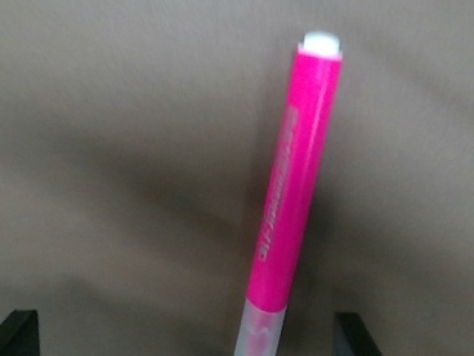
Sideways and up-down adjustment to point the claw at the pink marker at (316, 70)? right: 3.9cm, up: 8.2cm
